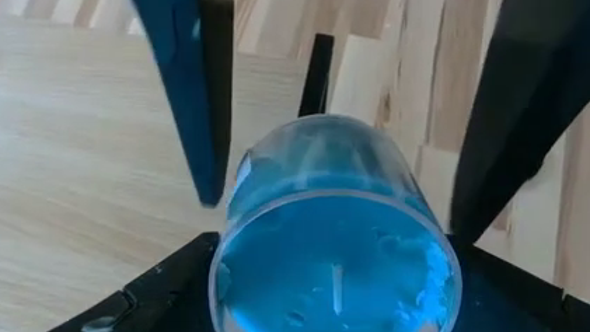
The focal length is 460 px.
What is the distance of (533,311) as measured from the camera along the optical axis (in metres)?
0.068

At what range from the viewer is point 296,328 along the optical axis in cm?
9.5

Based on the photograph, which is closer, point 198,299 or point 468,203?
point 198,299

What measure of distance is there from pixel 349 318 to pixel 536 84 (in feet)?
0.208

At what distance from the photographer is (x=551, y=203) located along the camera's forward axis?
1.351ft

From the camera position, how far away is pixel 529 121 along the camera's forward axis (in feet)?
0.332

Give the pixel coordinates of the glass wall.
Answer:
[229, 265]

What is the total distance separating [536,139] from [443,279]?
0.039m

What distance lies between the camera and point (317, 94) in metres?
0.252

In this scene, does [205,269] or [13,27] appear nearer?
[205,269]

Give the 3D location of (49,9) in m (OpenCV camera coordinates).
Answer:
(-0.264, -0.168, 0.485)

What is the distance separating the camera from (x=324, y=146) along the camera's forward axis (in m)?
0.098

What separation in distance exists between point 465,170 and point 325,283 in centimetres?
5.3

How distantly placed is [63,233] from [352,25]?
34.1 cm

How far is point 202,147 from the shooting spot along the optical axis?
0.364ft

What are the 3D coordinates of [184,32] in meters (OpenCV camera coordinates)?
(-0.024, -0.029, 0.099)

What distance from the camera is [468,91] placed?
449mm

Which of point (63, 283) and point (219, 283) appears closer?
point (219, 283)
